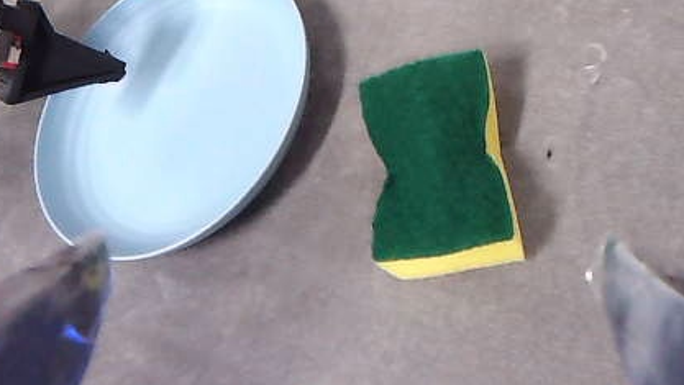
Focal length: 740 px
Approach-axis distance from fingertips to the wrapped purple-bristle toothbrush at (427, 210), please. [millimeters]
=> Can't see any wrapped purple-bristle toothbrush
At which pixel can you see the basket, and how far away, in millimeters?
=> Not in this picture
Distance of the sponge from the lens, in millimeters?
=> 346 mm
